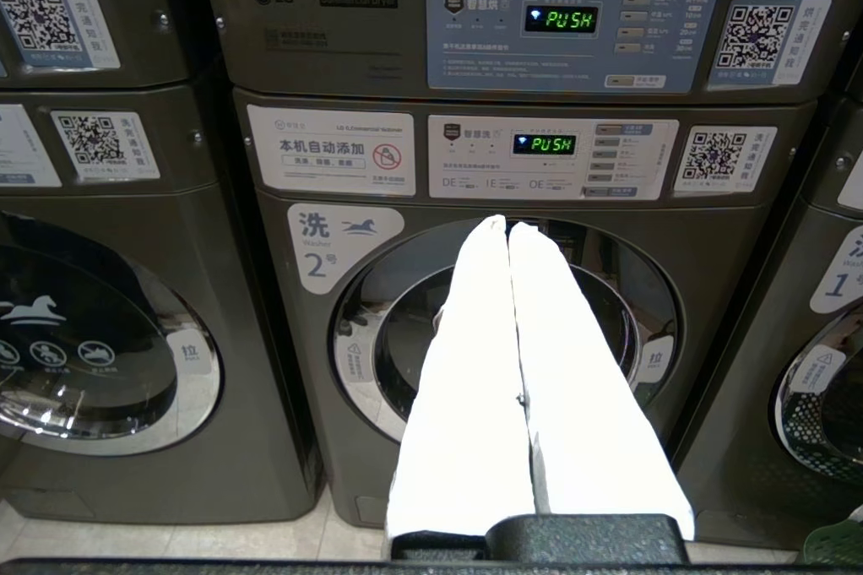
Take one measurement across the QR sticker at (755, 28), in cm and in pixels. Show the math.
Actual size ≈ 6.2 cm
Endpoints: (754, 68), (756, 5)
Size in the image = √((756 − 754)² + (68 − 5)²) = 63 px
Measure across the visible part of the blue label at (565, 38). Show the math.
Actual size ≈ 27.8 cm
Endpoints: (427, 35), (703, 41)
Size in the image = √((703 − 427)² + (41 − 35)²) = 276 px
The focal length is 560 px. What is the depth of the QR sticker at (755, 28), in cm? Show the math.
Depth = focal length × actual size / size in the image = 560 × 6.2 / 63 = 55.1 cm
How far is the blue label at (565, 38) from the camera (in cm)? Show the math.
Depth = focal length × actual size / size in the image = 560 × 27.8 / 276 = 56.4 cm
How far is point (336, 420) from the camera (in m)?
0.98
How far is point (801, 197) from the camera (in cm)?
71.3
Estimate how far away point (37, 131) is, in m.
0.63
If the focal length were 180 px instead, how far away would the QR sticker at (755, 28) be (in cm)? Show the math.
Depth = focal length × actual size / size in the image = 180 × 6.2 / 63 = 17.7 cm
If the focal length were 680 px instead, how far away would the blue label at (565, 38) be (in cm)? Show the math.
Depth = focal length × actual size / size in the image = 680 × 27.8 / 276 = 68.5 cm
